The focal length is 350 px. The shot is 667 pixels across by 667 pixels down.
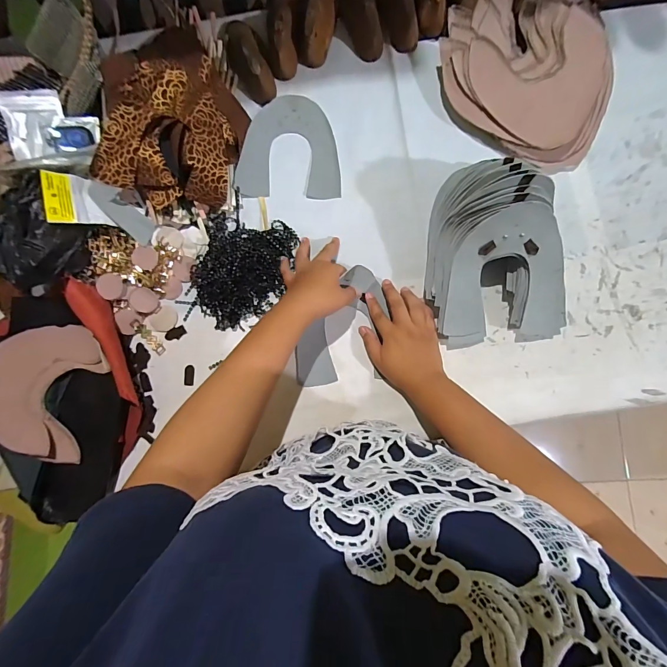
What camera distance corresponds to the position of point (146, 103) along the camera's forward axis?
448 millimetres

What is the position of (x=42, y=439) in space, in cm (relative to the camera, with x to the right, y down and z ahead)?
(-36.0, 13.1, 43.3)

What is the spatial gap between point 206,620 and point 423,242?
46.2cm

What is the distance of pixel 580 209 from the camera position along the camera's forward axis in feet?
1.617

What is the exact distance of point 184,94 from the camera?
0.454 m

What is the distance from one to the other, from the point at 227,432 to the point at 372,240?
330 mm

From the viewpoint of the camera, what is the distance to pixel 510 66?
464 mm

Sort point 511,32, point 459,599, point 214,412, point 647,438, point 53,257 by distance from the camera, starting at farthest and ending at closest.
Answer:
point 647,438
point 511,32
point 53,257
point 214,412
point 459,599

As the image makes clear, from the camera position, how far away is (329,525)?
178mm

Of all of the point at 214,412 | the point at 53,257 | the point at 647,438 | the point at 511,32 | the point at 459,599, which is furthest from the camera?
the point at 647,438

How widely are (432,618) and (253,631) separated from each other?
2.87 inches

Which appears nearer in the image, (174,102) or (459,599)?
(459,599)

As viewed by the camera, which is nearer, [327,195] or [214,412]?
[214,412]

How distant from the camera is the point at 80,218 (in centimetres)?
45.2

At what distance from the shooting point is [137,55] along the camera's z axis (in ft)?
1.488

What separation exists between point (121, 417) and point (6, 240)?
26.4 centimetres

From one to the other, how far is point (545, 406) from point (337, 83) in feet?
1.813

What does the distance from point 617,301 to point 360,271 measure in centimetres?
35.1

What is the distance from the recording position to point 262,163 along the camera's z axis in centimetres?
51.5

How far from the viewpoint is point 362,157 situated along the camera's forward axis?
20.18 inches

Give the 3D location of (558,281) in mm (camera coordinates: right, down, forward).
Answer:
(276, -63, 428)

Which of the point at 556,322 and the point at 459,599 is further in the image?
the point at 556,322

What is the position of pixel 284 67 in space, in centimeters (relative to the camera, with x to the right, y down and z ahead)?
(-7.1, -39.0, 51.2)
